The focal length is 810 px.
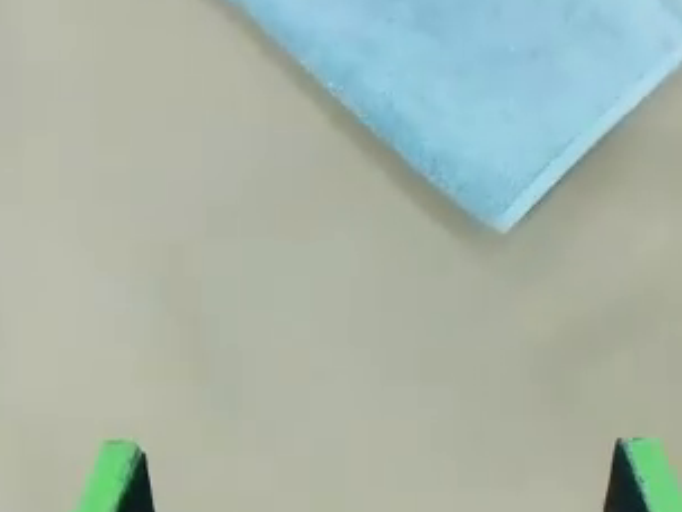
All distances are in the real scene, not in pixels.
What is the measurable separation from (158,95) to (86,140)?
0.046m

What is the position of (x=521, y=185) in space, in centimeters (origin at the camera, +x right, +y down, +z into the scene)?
(8.4, -3.3, 37.1)

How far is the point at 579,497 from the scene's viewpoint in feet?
1.313

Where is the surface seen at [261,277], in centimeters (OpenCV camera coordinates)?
(-4.0, 1.1, 40.7)

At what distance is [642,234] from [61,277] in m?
0.302

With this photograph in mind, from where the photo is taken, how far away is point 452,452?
406mm

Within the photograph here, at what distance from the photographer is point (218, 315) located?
0.413m

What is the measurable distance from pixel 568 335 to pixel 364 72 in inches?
6.40

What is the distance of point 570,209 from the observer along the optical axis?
383 mm

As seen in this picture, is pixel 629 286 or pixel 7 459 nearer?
pixel 629 286

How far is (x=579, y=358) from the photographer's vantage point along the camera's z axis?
391mm

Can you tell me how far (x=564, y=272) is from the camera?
387mm

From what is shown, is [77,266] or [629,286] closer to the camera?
[629,286]

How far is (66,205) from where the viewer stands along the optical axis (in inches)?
16.39

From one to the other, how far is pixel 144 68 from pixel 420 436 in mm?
235

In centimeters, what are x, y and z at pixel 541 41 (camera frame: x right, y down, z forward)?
(9.6, -10.2, 37.1)

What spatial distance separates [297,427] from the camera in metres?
0.416

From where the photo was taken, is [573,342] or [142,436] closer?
[573,342]

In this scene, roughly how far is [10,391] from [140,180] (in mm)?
148

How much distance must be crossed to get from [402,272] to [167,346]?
0.130 metres

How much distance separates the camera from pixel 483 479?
1.332 feet
